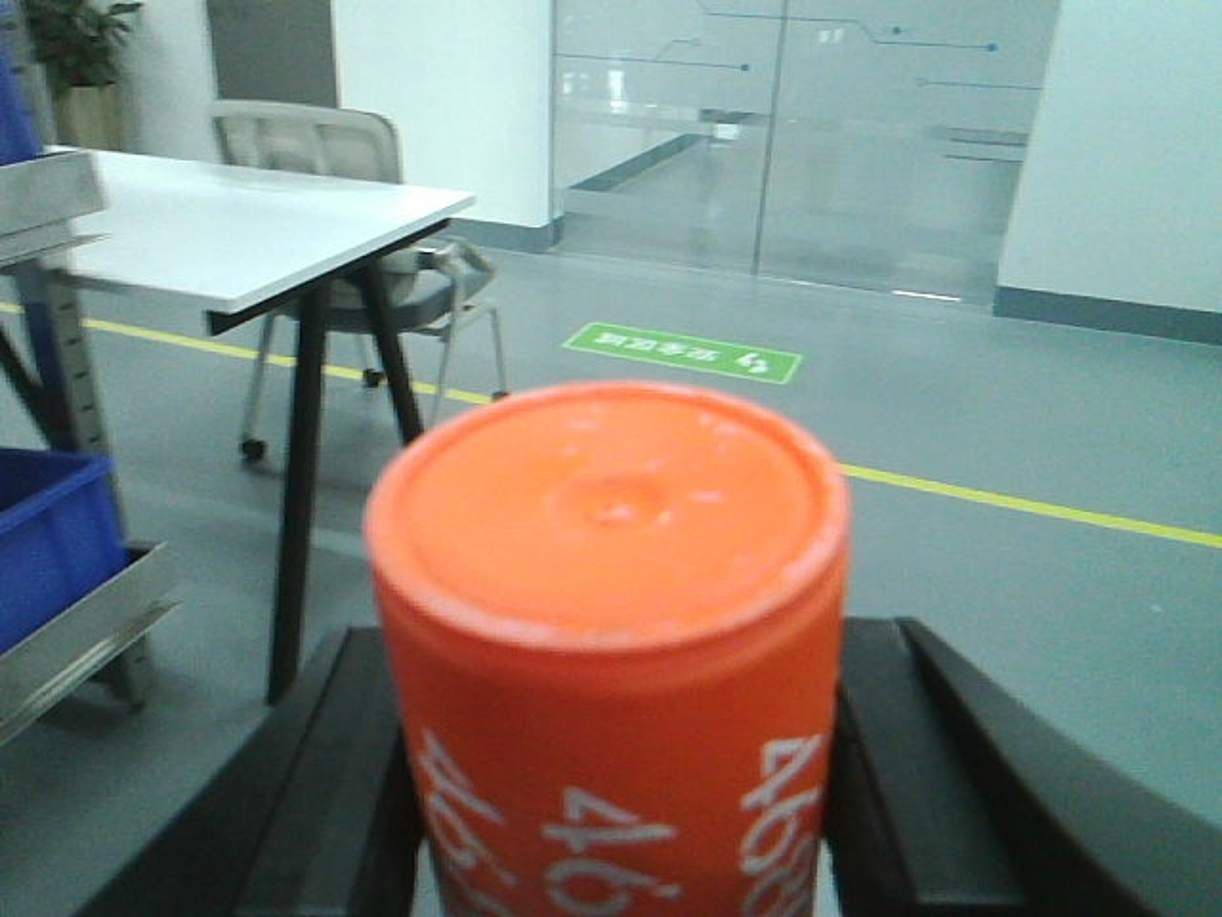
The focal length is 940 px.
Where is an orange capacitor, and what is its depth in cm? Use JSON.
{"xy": [611, 633], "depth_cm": 7.1}
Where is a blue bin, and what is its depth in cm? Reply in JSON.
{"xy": [42, 537], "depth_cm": 118.0}
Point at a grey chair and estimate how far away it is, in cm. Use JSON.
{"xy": [316, 144], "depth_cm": 185.8}
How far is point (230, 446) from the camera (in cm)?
240.2
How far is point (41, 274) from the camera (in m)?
1.210
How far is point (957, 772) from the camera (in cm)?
8.5
